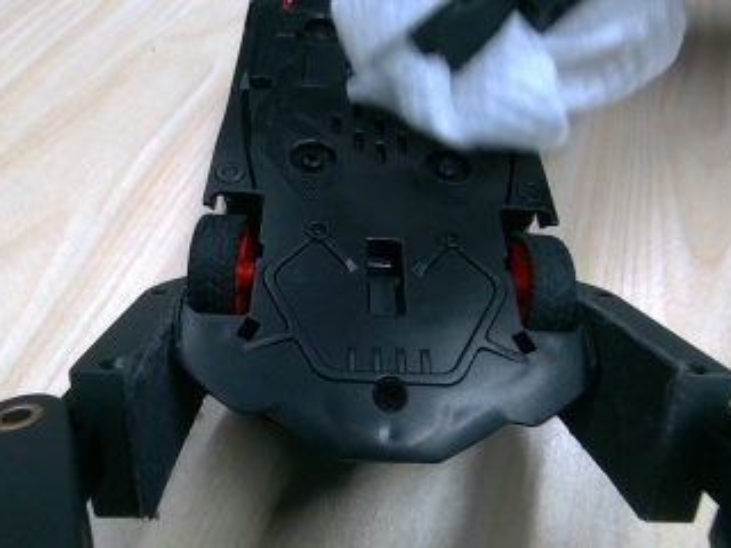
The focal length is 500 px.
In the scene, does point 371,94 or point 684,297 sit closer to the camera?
point 371,94

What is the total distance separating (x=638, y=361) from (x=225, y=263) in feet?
0.197

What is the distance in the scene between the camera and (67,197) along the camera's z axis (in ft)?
0.449

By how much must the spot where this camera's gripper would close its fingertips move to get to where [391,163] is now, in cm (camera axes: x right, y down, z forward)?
(0.3, -2.7, -2.5)

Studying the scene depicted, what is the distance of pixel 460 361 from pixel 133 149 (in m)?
0.125

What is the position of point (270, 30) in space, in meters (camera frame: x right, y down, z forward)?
(-0.020, -0.052, 0.103)

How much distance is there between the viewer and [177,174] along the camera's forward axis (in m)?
0.143

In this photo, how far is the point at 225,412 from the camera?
0.109 meters

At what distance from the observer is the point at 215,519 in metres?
0.099

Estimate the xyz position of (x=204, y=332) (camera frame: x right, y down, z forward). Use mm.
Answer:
(-24, 9, 71)

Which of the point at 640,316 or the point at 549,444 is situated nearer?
the point at 640,316

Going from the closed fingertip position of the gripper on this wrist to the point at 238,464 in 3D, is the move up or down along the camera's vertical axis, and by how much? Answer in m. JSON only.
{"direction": "down", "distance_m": 0.033}

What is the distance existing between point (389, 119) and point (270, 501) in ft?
0.263

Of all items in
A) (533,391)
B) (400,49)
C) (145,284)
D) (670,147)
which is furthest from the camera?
(670,147)

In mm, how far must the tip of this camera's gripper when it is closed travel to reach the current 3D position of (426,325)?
41

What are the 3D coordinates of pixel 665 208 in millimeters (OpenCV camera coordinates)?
(85, -19, 146)

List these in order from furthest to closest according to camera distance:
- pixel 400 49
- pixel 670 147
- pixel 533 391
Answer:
pixel 670 147 → pixel 400 49 → pixel 533 391

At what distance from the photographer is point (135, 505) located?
6.3 cm

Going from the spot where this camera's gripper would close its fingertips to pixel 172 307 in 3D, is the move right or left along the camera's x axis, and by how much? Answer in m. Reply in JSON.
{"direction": "left", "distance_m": 0.031}

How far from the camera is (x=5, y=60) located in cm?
16.5

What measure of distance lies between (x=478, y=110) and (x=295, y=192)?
0.120ft

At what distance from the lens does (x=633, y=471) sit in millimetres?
72

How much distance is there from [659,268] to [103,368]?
0.134m

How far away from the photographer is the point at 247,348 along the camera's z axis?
0.070 metres

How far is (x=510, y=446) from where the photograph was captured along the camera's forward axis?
0.362 ft

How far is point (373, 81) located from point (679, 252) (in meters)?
0.101
